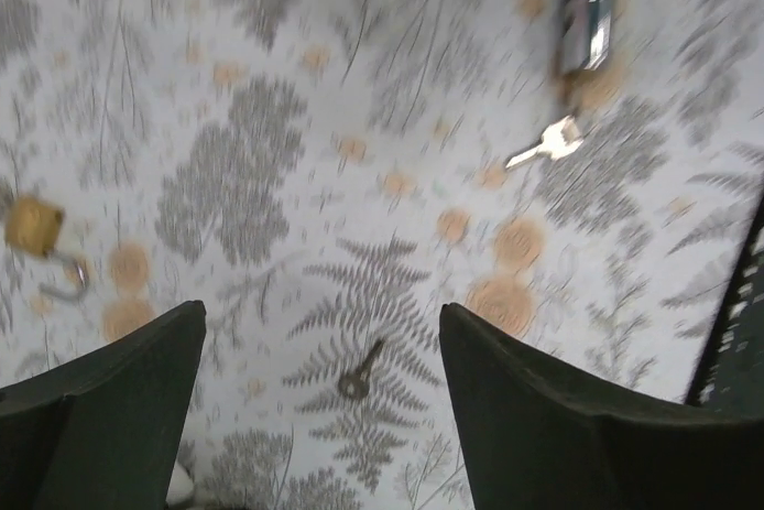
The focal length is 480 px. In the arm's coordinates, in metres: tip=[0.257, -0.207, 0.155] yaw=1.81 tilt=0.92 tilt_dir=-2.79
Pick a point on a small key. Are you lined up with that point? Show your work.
Small key: at (561, 138)
Spot straight below the gripper: (360, 290)
Gap right in the picture ≈ 0.119 m
Gap up in the picture ≈ 0.090 m
Picture right, in the arm's axes = (cos(yaw), sin(yaw)) = (cos(1.81), sin(1.81)) = (-0.237, 0.972)
Picture up, in the arm's axes = (-sin(yaw), cos(yaw)) = (-0.972, -0.237)
Move = gap right × picture right + gap up × picture up = 0.119 × (-0.237, 0.972) + 0.090 × (-0.972, -0.237) = (-0.116, 0.094) m
Goal = tip + move = (0.257, -0.207) + (-0.116, 0.094) = (0.141, -0.113) m
Length of the move = √((-0.116)² + 0.094²) = 0.149 m
Lined up (within 0.02 m)? 0.149 ≥ 0.02, so no
